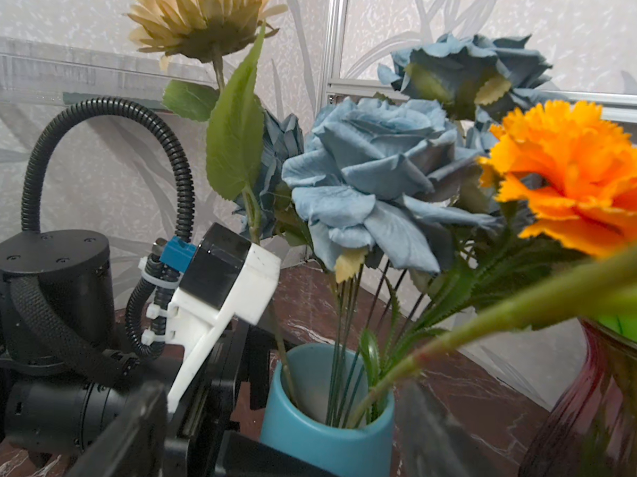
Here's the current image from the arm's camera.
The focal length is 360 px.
Gripper needs to go left or right to reach the orange marigold?
Answer:
Right
What is the distance that the fingertips are from the blue vase?
Answer:
4.6 inches
Along the gripper's forward direction, how far do the fingertips have left to the orange marigold?
Answer:
1.4 inches
From the hand camera, give the orange marigold's vertical offset from the gripper centerline.
Answer:
1.5 inches up
